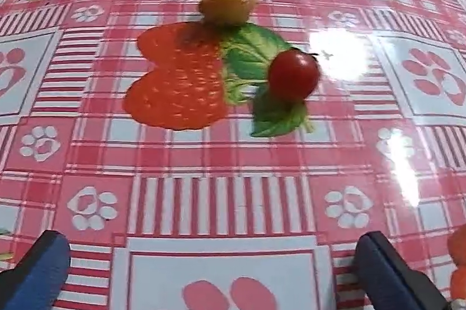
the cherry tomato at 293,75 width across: 0.02 metres
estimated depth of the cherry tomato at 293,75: 0.14 metres
